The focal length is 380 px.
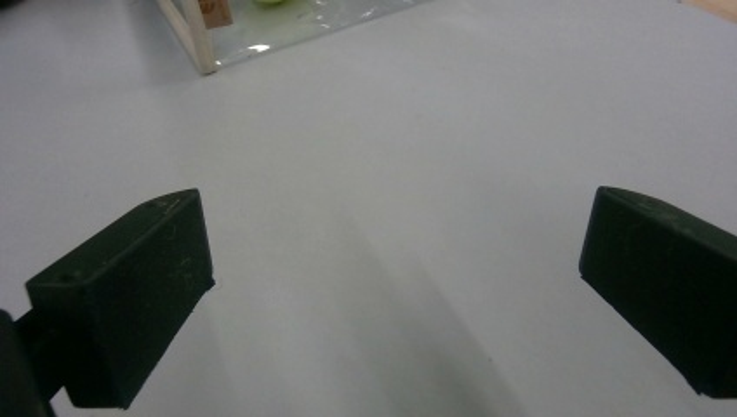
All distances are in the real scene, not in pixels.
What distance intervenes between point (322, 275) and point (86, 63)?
0.251 meters

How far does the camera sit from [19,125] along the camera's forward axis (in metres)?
0.230

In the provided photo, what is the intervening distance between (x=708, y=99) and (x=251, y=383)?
285 mm

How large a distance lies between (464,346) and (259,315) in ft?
0.263

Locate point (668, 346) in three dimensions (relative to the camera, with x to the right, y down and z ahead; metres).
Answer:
(0.056, 0.026, 0.069)

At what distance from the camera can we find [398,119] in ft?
0.718

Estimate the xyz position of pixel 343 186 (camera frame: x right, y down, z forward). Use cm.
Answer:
(-1.2, -1.1, 19.0)

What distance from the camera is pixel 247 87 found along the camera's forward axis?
243 millimetres

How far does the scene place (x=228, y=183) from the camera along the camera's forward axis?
0.636ft

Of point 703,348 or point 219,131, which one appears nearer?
point 703,348

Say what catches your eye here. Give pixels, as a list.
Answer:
- clear bag [209, 40]

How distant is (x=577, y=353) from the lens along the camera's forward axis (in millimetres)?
136

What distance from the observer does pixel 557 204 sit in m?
0.178

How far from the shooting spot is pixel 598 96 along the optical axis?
225 millimetres

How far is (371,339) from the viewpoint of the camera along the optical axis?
14.3 centimetres

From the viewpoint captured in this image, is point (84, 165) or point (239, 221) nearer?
point (239, 221)

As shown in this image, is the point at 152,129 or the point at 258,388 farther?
the point at 152,129

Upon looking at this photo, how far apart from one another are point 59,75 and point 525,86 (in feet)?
1.032
